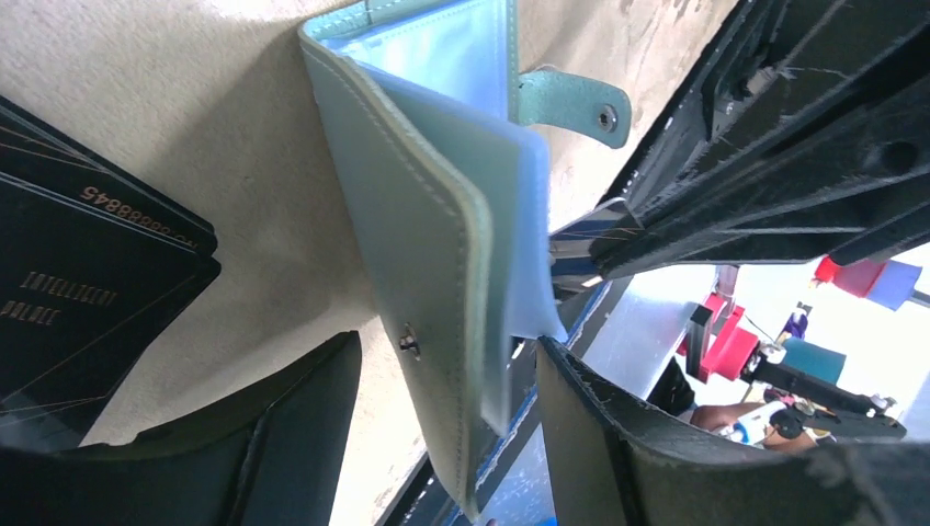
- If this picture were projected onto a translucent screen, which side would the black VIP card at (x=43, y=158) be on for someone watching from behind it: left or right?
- Right
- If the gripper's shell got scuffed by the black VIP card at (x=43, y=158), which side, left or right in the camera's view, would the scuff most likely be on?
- Left
